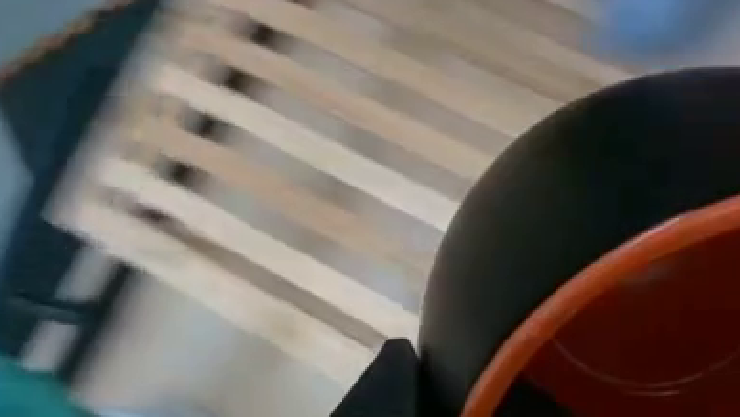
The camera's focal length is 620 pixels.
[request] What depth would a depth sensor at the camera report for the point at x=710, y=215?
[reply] ~6.5 cm
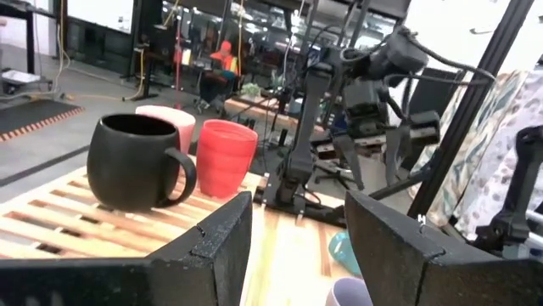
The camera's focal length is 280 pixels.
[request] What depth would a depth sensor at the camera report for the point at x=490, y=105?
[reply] ~343.6 cm
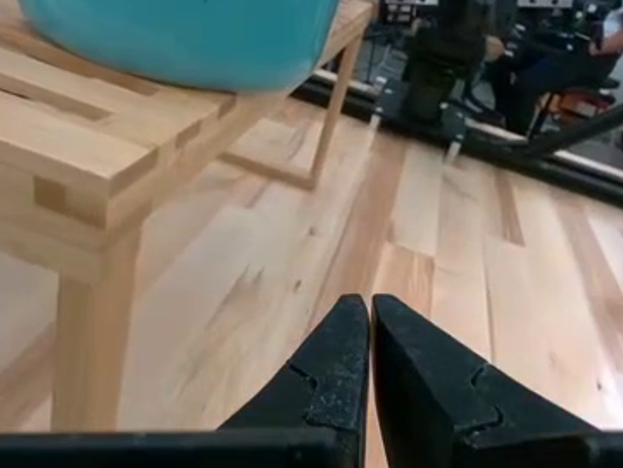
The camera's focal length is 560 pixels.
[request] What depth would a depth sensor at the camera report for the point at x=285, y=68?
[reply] ~16.4 cm
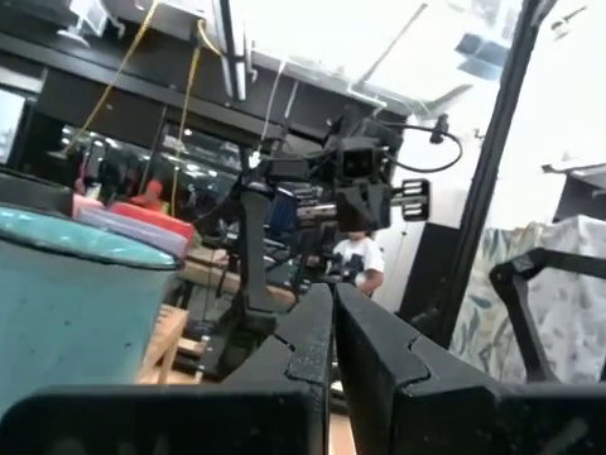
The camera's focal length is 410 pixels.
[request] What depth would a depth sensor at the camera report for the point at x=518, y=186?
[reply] ~373.1 cm
